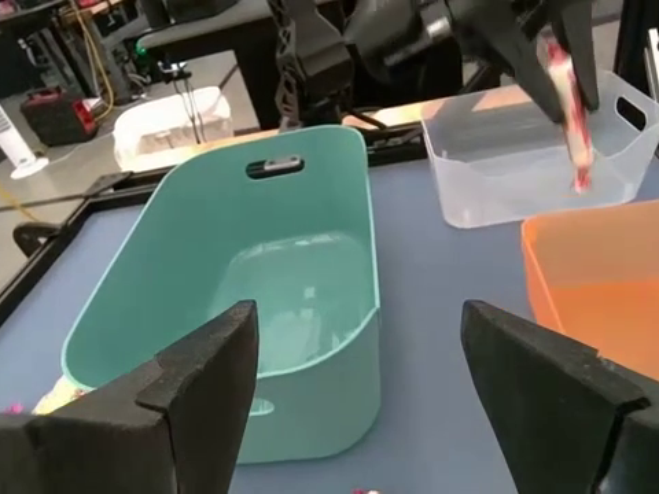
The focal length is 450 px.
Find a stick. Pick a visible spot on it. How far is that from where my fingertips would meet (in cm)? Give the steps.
Where the fingertips would meet: at (361, 329), depth ≈ 11.0 cm
Stick: at (570, 104), depth ≈ 23.7 cm
Forward = object depth − fingertip depth = 23.7 − 11.0 = 12.7 cm
Right of the fingertips ≈ 12.4 cm
Down from the fingertips ≈ -9.8 cm
Straight-line distance = √(forward² + right² + down²) = √(12.7² + 12.4² + (-9.8)²) = 20.3 cm
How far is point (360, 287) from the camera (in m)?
0.409
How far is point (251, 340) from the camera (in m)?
0.093
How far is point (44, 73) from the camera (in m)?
4.215
